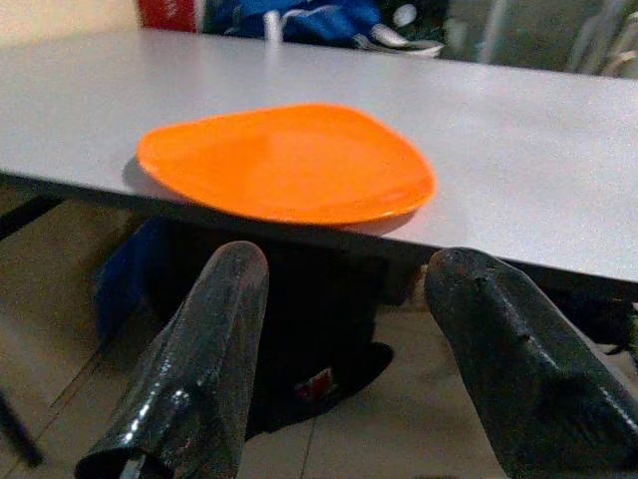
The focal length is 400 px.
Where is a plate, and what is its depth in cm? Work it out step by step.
Pixel: (311, 180)
Edge pixels: (141, 164), (428, 164)
Size in the image = 428 − 141 = 287 px
True size ≈ 22.0 cm
Depth = focal length × true size ÷ size in the image = 400 × 22.0 ÷ 287 = 30.7 cm
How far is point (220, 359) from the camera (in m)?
0.06
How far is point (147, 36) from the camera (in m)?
0.84
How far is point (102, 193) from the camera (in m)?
0.28
